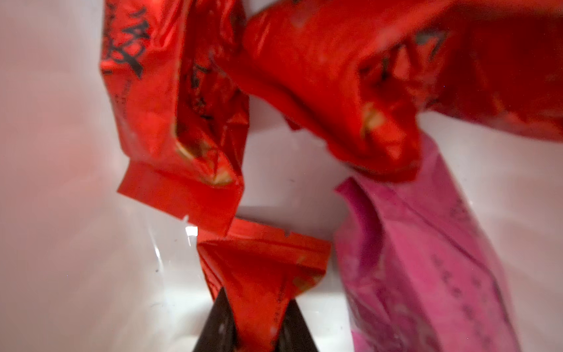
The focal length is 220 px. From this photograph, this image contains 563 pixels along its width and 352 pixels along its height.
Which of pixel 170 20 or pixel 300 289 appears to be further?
pixel 300 289

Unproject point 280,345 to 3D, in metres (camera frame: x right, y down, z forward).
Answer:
(-0.001, 0.050, 0.071)

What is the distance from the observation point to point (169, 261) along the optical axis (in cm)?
10.1

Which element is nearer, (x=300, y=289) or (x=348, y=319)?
(x=300, y=289)

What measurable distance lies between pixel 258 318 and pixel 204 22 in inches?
3.17

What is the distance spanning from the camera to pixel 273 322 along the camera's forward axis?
6.8cm

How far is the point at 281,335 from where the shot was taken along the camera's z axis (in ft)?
0.235

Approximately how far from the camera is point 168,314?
11.0 cm

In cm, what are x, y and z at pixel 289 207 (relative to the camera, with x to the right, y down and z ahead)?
(0.3, 1.2, 9.5)

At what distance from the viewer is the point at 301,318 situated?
0.246 feet

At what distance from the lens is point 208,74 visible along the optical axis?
61mm

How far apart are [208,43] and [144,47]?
1.6cm

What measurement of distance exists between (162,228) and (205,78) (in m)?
0.067

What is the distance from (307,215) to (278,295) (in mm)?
32

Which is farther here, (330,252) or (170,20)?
(330,252)

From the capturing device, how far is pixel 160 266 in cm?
10.1

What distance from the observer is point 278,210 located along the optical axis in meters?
0.095
